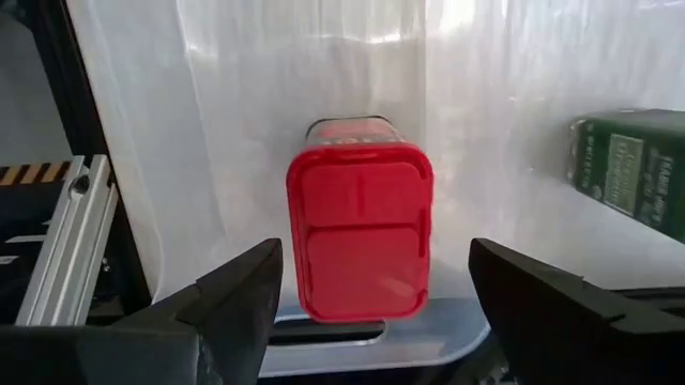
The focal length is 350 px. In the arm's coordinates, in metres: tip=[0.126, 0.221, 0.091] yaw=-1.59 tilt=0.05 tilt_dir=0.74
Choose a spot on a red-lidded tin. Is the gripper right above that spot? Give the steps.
Red-lidded tin: at (360, 172)
Going straight down, the gripper lands at: (375, 244)
Offset right in the image ≈ -0.005 m
Offset up in the image ≈ 0.025 m
Image right, in the arm's axes = (cos(yaw), sin(yaw)) = (cos(-1.59), sin(-1.59)) = (-0.019, -1.000)
Image up, in the arm's axes = (-sin(yaw), cos(yaw)) = (1.000, -0.019)
Move = offset right × image right + offset up × image up = -0.005 × (-0.019, -1.000) + 0.025 × (1.000, -0.019) = (0.025, 0.005) m
Target = tip + move = (0.126, 0.221) + (0.025, 0.005) = (0.151, 0.226) m
Distance to move = √(0.025² + 0.005²) = 0.025 m
Lined up (within 0.02 m)? 0.025 ≥ 0.02, so no
